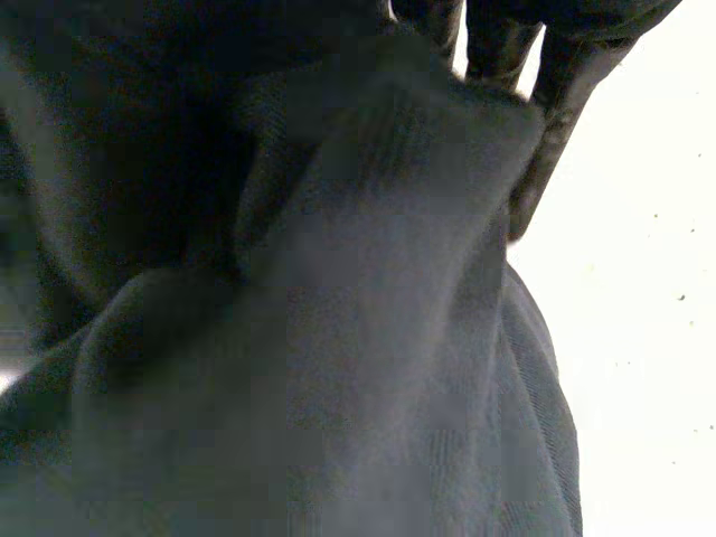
Compute the depth of the point at [688, 215] in camera coordinates. [inches] Roughly is fine.
=> Approx. 18 inches
In this picture, how far from the camera is the point at [666, 206]? [inches] Roughly is fine.
=> Approx. 19 inches
How far from the camera would you say the point at [687, 415] is? [inches] Roughly is fine.
=> Approx. 17 inches
